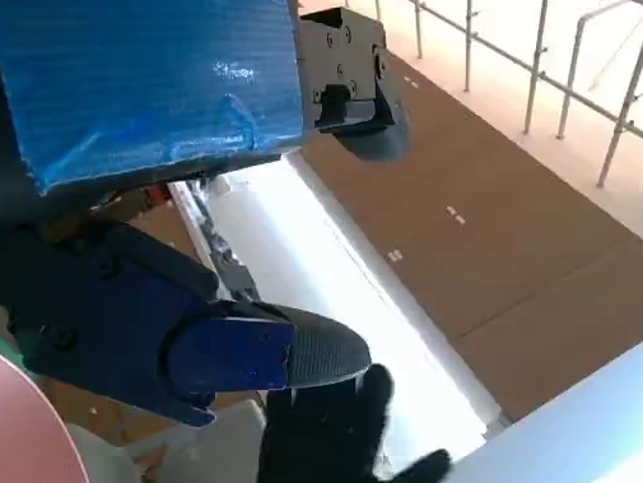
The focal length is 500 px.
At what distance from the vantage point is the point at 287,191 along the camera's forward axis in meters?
2.868

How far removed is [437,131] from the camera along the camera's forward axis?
2.848m

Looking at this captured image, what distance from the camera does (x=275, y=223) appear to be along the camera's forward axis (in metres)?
2.745

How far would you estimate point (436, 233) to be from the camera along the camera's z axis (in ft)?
7.972

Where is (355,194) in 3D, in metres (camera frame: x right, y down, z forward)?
(0.182, -0.252, 2.668)

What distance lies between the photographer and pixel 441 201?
2538 millimetres

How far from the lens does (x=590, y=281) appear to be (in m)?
2.139

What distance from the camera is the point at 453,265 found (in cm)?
231.6

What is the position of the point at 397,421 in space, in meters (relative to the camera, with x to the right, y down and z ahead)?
(0.316, 0.743, 2.079)

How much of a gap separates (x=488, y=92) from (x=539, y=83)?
0.305 m

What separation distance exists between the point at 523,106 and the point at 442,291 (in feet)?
4.929

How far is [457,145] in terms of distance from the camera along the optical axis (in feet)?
9.046

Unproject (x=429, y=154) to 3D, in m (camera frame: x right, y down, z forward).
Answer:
(0.591, -0.475, 2.742)

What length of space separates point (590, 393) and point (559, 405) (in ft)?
0.247

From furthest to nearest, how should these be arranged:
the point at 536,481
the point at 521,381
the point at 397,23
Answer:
the point at 397,23 → the point at 521,381 → the point at 536,481

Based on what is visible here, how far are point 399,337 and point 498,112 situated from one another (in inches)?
66.17

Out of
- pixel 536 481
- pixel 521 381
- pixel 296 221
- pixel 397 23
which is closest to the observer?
pixel 536 481

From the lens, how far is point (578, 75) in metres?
2.839

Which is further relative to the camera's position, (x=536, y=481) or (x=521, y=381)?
(x=521, y=381)

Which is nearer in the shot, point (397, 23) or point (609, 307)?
point (609, 307)

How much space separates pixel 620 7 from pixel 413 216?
4.901 ft

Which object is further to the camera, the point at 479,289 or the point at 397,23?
the point at 397,23

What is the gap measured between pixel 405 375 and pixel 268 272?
0.858 metres
